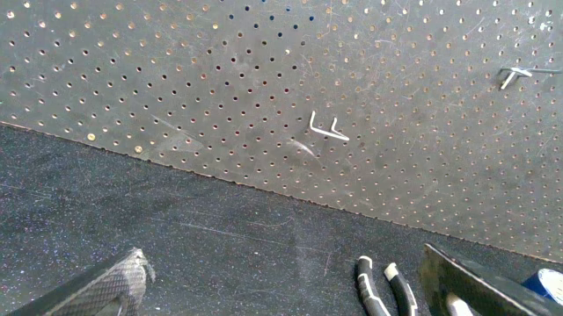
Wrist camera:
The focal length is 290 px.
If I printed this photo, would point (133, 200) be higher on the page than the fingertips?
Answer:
yes
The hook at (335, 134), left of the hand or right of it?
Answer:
right
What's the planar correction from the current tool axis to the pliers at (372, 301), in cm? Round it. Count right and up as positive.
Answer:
(+9, -17)
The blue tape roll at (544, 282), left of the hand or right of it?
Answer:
right
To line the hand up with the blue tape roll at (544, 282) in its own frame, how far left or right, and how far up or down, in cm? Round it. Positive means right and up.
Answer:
(+30, -20)
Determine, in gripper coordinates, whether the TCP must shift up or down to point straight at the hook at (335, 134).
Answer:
down
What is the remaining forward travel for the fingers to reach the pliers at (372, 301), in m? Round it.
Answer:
0.12
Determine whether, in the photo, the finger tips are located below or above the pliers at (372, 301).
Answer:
above
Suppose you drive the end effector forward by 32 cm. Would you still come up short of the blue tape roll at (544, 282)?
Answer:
no
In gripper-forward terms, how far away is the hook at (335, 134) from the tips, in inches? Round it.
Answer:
10
